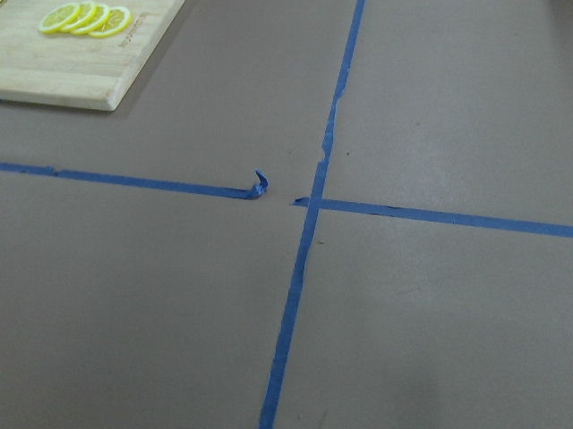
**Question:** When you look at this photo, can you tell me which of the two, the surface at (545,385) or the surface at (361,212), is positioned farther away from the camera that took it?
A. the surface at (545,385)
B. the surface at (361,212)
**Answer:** B

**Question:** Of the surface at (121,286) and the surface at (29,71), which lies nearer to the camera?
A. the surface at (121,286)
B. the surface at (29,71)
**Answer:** A

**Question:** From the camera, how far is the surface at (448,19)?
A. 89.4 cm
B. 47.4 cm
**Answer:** B

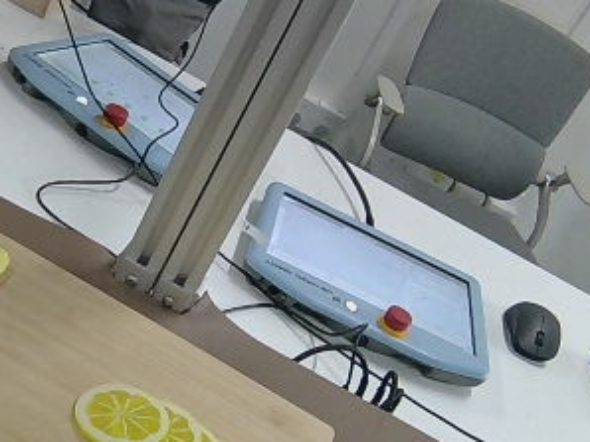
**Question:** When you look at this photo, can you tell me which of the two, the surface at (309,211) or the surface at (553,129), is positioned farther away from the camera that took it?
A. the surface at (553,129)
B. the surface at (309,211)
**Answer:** A

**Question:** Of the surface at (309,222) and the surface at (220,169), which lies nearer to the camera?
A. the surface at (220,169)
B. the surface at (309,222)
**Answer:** A

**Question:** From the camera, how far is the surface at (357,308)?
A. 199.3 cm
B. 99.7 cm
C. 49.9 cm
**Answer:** B

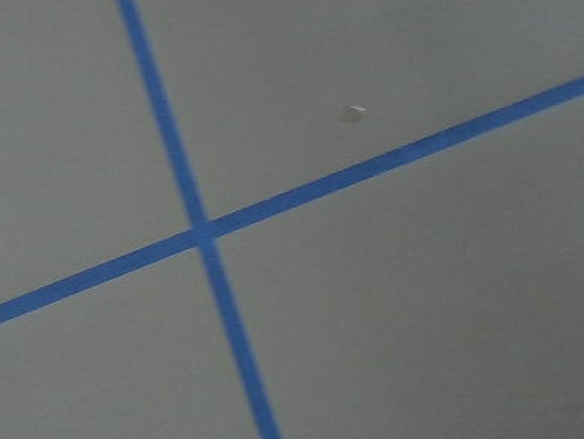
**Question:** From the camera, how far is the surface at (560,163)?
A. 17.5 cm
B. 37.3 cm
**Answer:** B

